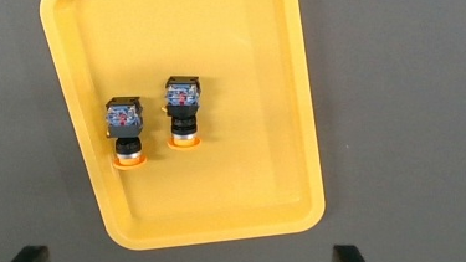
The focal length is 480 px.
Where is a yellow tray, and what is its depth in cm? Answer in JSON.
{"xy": [214, 16], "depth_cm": 51.6}
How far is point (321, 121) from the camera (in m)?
0.550
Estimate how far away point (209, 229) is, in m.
0.588
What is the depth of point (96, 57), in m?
0.541
